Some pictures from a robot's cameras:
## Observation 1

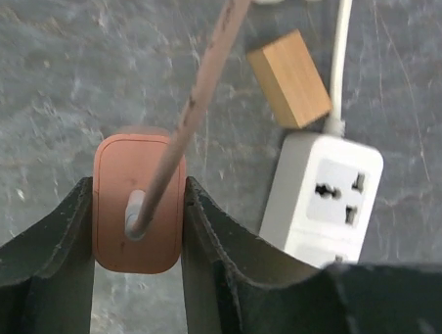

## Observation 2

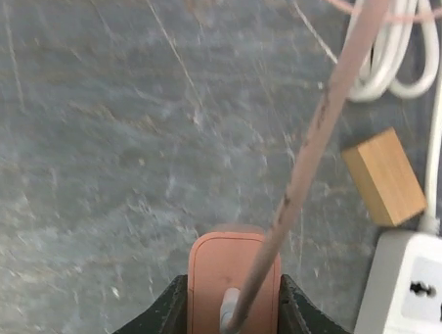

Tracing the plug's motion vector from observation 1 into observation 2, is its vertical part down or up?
Down.
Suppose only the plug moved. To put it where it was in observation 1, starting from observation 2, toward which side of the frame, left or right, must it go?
Left.
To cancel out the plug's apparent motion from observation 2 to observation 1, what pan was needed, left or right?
Left.
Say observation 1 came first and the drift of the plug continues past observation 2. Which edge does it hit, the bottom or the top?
The bottom.
